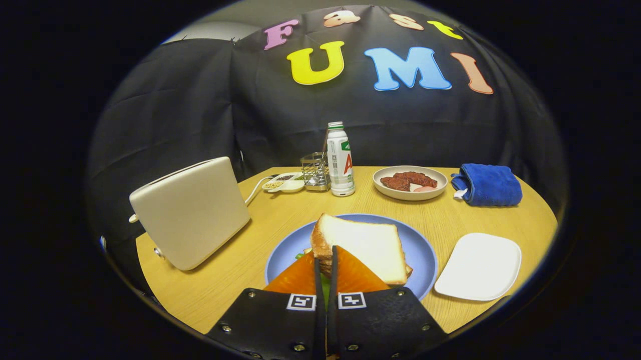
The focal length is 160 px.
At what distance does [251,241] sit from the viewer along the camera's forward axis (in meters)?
0.27

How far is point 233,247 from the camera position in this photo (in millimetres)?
246

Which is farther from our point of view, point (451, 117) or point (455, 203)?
point (451, 117)

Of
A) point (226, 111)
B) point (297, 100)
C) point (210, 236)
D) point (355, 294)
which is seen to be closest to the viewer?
point (355, 294)

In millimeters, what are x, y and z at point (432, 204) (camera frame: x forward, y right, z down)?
(308, 236, 47)

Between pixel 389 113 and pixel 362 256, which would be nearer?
pixel 362 256

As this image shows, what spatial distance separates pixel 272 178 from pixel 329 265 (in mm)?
563

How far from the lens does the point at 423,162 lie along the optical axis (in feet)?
2.06

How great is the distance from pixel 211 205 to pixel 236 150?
86.8 cm

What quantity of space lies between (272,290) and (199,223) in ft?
0.70

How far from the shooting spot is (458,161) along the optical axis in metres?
0.55

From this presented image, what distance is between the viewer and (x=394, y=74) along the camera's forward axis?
0.51 m

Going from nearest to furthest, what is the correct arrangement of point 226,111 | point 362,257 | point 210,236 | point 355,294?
point 355,294
point 362,257
point 210,236
point 226,111

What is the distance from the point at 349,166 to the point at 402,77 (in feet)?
1.89

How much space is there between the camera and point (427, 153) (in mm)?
604

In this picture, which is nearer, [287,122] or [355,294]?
[355,294]

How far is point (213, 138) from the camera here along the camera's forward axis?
0.77m

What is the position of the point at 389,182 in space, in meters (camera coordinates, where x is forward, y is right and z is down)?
(0.417, 0.171, -0.013)

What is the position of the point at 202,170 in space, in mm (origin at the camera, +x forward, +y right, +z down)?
(207, -198, -30)

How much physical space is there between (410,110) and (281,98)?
641 millimetres

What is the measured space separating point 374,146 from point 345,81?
0.38 metres

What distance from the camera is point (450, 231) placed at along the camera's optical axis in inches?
8.32

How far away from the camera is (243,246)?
0.825 feet
